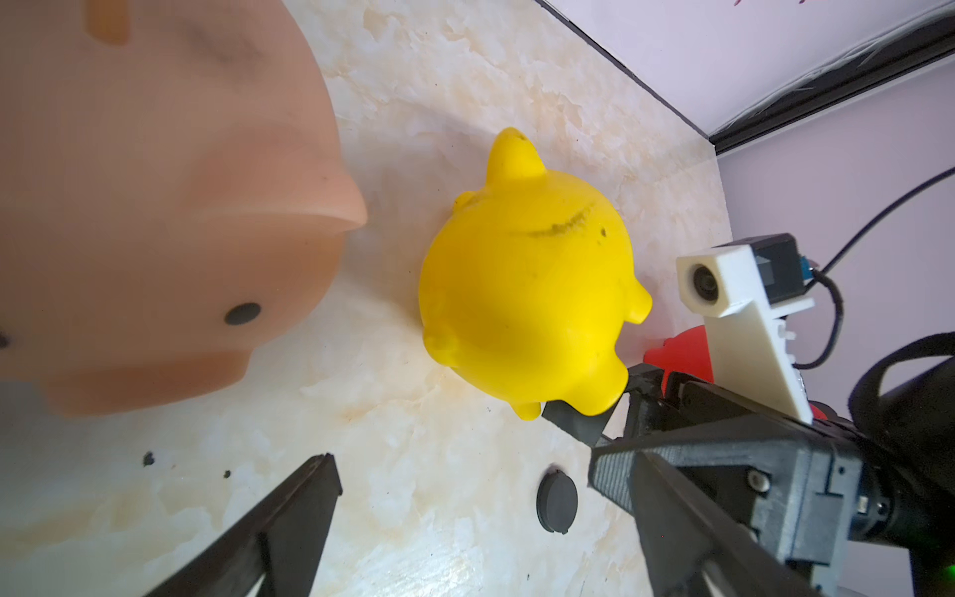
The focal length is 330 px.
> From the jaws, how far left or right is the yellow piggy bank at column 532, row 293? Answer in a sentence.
With respect to the gripper tips, the lateral displacement of the yellow piggy bank at column 532, row 293 is 1.9 centimeters to the right.
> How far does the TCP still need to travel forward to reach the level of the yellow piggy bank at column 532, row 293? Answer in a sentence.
Projected onto the approach axis, the distance from the fingertips to the yellow piggy bank at column 532, row 293 comes to 4.8 centimeters.
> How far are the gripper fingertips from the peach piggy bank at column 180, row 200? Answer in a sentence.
Measured from the fingertips, the peach piggy bank at column 180, row 200 is 9.2 centimeters away.
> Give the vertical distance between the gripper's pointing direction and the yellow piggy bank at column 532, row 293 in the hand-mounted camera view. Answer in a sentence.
The gripper's vertical error to the yellow piggy bank at column 532, row 293, expressed in its own frame, is 3.0 centimeters up.
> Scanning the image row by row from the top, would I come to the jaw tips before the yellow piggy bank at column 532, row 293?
No.
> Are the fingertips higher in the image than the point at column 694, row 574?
Yes.
